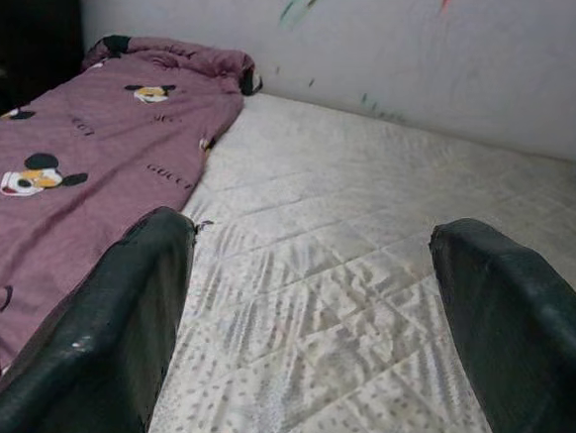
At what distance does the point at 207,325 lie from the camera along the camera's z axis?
0.555 metres

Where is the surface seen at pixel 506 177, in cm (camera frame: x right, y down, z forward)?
(63.4, -11.2, 117.4)

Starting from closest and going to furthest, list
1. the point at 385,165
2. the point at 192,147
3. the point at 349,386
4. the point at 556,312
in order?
the point at 556,312, the point at 349,386, the point at 192,147, the point at 385,165

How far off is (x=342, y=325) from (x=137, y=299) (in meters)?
0.568

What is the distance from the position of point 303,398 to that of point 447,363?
228mm

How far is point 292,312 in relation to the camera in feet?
1.981

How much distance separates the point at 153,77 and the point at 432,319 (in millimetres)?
1000

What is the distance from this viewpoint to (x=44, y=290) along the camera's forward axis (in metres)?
0.501

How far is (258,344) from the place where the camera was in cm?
54.7

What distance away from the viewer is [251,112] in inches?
47.74

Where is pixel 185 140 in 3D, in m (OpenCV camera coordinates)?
(-0.236, -0.176, 0.922)

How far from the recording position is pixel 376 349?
1.896 feet

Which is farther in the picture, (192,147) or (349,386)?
(192,147)

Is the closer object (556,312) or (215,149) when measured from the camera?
(556,312)

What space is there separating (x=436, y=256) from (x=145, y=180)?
736 millimetres

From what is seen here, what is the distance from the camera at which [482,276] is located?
0.079 m

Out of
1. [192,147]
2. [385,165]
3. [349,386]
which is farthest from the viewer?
[385,165]

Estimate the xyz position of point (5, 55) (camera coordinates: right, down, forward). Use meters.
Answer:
(-0.760, -0.431, 1.061)

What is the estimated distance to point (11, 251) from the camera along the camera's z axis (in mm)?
553

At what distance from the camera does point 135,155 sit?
0.825m

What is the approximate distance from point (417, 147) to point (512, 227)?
39.7cm

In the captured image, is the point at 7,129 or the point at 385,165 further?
the point at 385,165

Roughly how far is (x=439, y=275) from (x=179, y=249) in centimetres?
6.4
